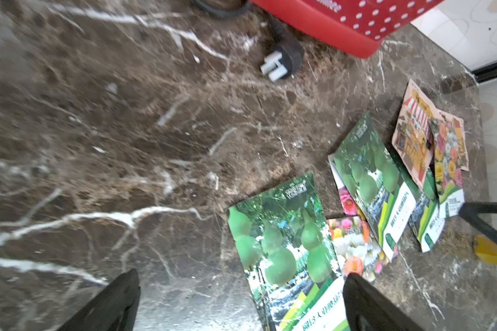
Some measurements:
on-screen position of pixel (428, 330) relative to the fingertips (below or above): below
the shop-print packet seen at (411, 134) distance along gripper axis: 28 centimetres
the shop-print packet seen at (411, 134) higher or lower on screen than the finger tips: higher
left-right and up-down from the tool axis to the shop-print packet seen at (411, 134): 30 centimetres right, 3 centimetres down
